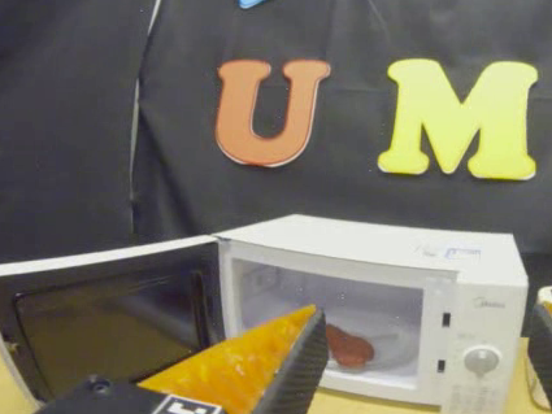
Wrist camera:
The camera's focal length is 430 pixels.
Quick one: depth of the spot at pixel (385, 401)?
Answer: 52.5 centimetres
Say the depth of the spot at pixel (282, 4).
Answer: 98.3 centimetres
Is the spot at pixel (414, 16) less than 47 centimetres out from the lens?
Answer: no
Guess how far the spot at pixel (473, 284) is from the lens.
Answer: 40.7 centimetres
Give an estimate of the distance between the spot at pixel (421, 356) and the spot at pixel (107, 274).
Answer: 39.1 centimetres
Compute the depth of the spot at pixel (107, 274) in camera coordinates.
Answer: 45.6 centimetres
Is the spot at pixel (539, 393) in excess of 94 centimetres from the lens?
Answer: no
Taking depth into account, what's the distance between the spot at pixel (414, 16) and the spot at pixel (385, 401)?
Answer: 93.8 centimetres
